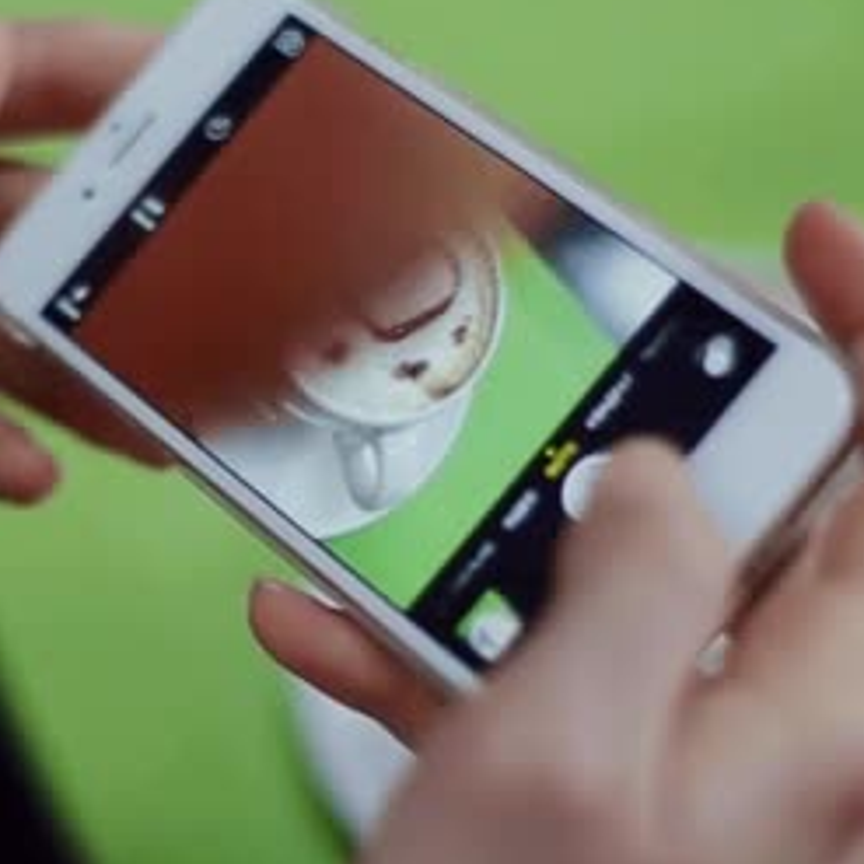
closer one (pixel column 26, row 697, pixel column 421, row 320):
Pixel column 421, row 320
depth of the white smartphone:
19.6 inches
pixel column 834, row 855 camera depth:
16.3 inches
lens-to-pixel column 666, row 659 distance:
16.1 inches
